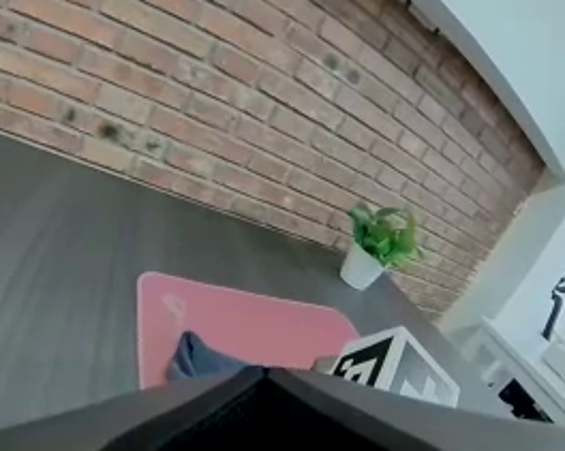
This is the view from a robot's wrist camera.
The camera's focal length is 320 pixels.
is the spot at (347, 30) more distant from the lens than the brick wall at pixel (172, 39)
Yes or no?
yes
